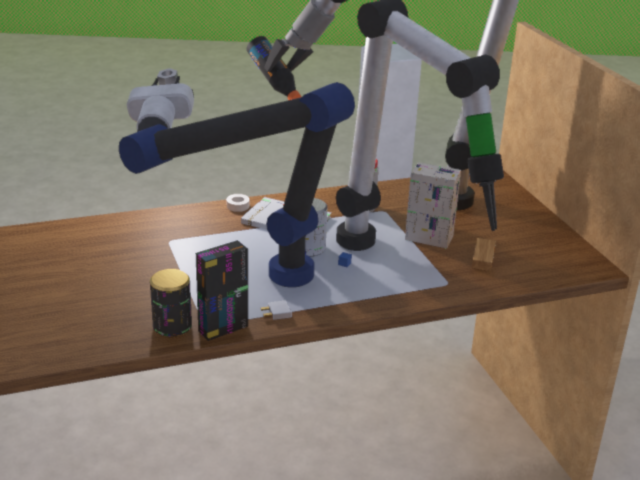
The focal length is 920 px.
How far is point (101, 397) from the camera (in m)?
2.52
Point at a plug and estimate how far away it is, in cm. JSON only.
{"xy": [277, 310], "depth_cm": 179.5}
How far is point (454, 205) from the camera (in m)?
2.04
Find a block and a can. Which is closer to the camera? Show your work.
Block: pixel (483, 254), depth ≈ 199.4 cm
Can: pixel (171, 302), depth ≈ 168.7 cm
Compare the depths: 168.7 < 199.4
Answer: can
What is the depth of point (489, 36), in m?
2.02
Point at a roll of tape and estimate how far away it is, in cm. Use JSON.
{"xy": [237, 202], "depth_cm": 217.7}
